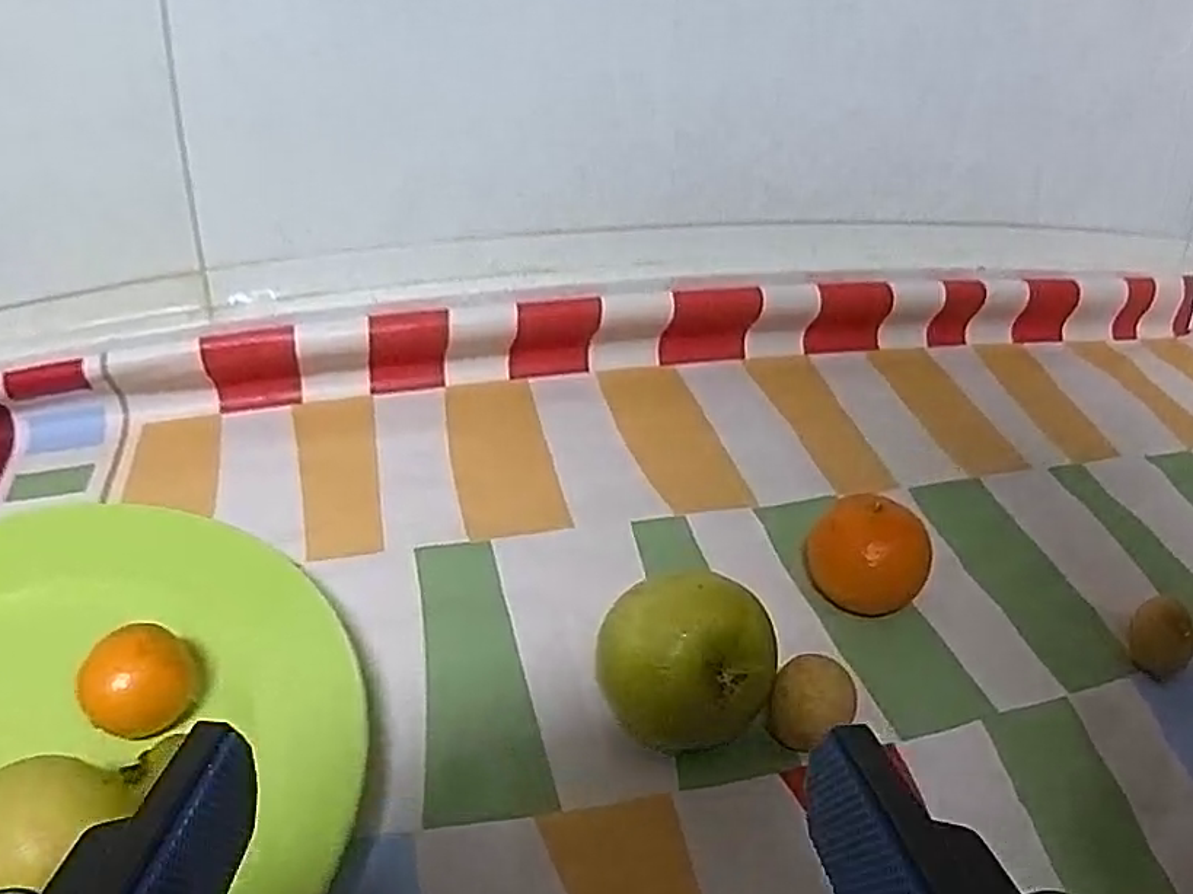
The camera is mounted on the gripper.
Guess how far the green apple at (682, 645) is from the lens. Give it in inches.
8.7 inches
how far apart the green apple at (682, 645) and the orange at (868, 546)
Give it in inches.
3.5 inches
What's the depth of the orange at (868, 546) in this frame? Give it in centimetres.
27.1 centimetres
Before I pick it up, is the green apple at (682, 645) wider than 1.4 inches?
yes
